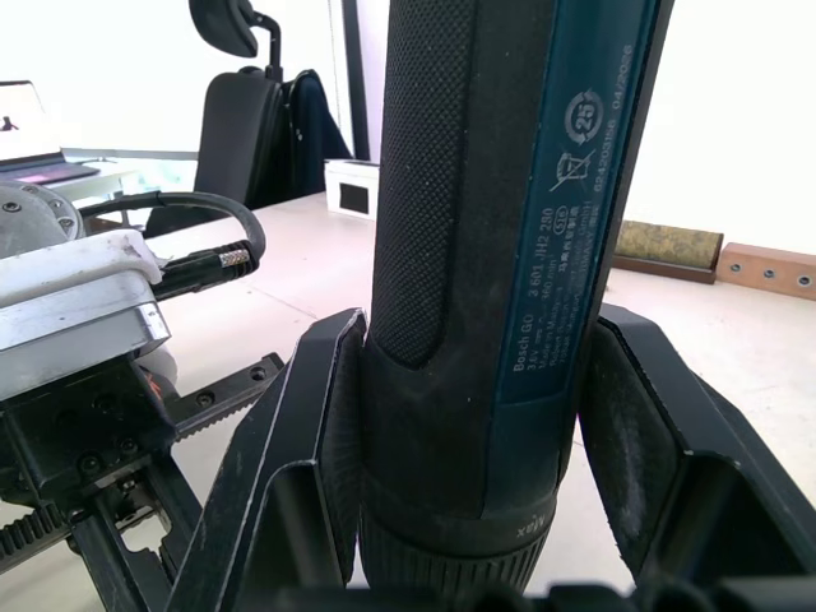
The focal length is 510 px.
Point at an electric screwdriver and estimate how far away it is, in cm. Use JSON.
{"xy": [517, 98], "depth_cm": 5.8}
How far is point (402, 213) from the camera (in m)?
0.069
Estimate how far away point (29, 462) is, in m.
0.123
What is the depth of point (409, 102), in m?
0.064
